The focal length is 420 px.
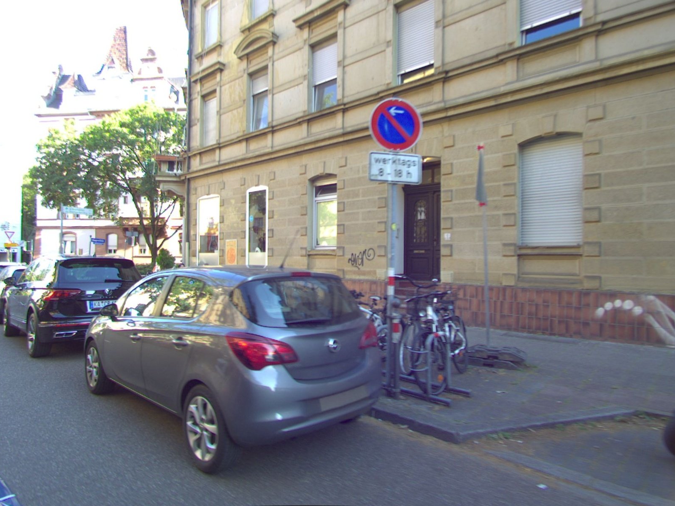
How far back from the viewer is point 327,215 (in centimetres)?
1206

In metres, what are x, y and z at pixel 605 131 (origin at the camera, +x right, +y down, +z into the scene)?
(4.64, -2.07, 7.70)

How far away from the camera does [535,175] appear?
857 cm

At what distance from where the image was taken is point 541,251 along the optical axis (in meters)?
8.35

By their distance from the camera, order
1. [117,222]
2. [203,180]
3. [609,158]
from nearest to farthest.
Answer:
1. [609,158]
2. [203,180]
3. [117,222]

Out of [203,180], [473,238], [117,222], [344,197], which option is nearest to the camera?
[473,238]

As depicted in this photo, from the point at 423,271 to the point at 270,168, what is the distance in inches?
226

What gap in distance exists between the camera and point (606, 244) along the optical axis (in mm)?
7655

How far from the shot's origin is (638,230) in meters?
7.36

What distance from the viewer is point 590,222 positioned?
7.78 m

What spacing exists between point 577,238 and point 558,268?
61 centimetres

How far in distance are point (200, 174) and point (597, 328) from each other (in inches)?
511

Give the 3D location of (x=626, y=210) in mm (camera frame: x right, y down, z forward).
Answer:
(4838, -703, 7483)

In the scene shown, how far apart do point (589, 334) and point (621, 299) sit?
0.76 m

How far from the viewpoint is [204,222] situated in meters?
15.8

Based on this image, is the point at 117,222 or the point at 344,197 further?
the point at 117,222

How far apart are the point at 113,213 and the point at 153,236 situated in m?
7.67

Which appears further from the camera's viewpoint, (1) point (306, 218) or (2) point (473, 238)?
(1) point (306, 218)

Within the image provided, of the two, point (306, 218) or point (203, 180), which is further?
point (203, 180)

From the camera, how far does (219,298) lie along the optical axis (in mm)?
5566

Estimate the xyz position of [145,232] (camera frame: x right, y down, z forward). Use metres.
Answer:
(-16.36, -1.71, 34.64)

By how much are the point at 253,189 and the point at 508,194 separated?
803cm

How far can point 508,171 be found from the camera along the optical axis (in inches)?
342
